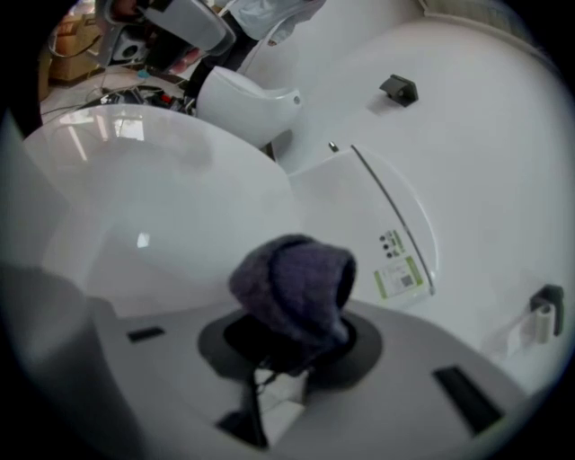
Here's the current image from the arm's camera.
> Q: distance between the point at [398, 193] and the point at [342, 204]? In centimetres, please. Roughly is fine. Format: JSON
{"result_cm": 11}
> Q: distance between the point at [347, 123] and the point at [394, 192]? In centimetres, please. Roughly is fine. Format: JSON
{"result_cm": 76}
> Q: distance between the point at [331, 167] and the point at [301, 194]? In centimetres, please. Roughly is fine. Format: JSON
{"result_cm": 10}
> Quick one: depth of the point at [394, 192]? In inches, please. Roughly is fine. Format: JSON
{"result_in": 9}
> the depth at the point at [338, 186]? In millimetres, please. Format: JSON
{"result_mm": 285}
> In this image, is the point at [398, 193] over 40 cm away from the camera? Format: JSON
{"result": false}
